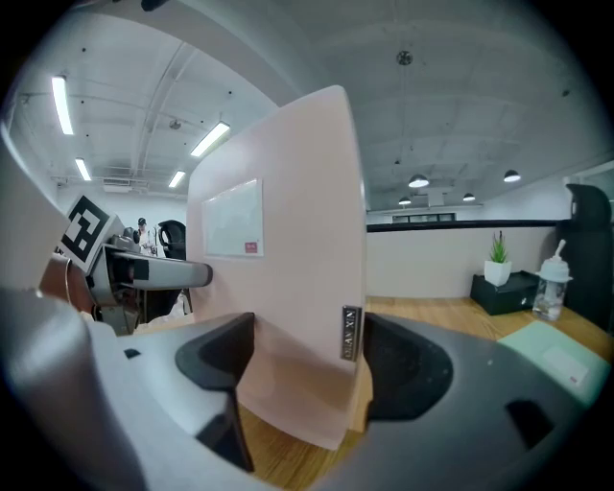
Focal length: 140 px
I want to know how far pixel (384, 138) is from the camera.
283.6 centimeters
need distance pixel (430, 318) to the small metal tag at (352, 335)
40.8 centimeters
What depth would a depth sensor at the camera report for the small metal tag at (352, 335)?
6.2 centimeters
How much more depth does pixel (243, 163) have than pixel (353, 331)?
2.6 centimeters
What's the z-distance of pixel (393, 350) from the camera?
5.3 centimeters
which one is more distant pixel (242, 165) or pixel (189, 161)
Pixel (189, 161)
